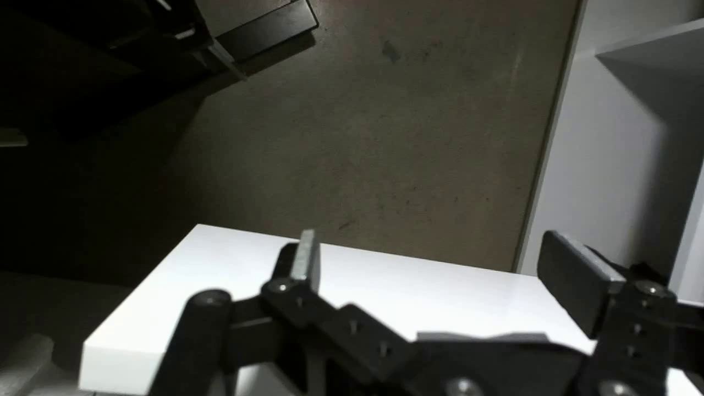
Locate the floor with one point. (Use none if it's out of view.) (385, 153)
